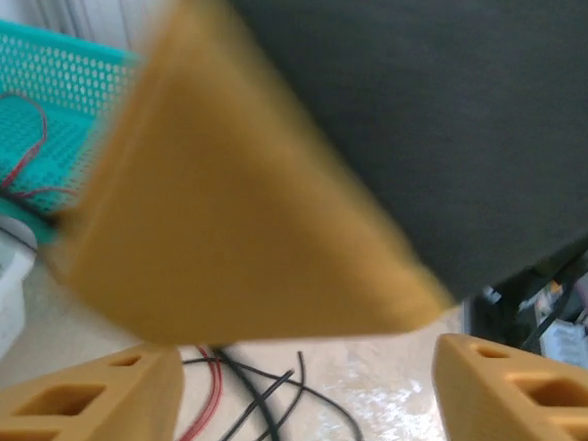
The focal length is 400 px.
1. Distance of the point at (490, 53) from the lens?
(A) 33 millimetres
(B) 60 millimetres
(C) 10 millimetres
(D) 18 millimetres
(A)
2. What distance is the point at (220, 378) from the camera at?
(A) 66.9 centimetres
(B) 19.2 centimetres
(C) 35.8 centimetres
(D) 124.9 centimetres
(C)
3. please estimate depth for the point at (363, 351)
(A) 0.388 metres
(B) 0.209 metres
(A)
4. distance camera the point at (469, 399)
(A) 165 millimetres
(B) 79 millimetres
(B)
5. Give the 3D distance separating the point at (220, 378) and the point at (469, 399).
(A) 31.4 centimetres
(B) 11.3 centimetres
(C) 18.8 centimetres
(A)
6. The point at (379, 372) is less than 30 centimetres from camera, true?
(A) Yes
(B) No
(B)
